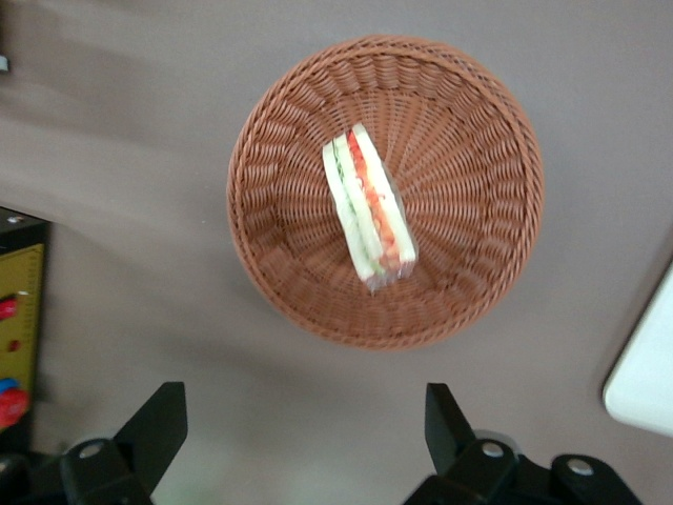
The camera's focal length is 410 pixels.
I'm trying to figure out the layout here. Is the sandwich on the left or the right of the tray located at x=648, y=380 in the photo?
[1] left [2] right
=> 1
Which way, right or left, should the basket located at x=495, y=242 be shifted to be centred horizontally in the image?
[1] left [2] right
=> 1
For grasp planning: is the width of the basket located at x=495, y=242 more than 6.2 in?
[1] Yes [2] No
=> 1
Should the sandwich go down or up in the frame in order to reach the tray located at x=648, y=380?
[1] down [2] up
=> 1
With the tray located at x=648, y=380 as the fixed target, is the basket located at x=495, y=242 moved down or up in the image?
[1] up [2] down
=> 2
